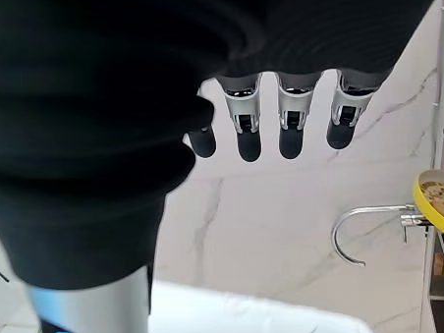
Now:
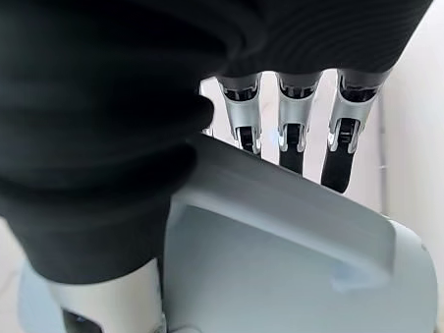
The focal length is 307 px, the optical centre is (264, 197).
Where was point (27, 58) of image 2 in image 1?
on the gripper
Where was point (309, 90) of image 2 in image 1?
on the gripper
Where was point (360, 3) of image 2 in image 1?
on the gripper
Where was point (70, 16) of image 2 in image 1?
on the gripper
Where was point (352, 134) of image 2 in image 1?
on the gripper
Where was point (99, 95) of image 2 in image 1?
on the gripper
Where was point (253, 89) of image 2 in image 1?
on the gripper
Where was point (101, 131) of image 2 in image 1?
on the gripper
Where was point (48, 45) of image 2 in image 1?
on the gripper
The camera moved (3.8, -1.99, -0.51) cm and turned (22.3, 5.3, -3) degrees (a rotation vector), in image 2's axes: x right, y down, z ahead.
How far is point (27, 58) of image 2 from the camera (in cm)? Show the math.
In image 1: it moves with the camera, so can't triangulate
Depth ~ 4.0 cm
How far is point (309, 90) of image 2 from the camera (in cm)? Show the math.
In image 1: it moves with the camera, so can't triangulate
Depth ~ 13.9 cm
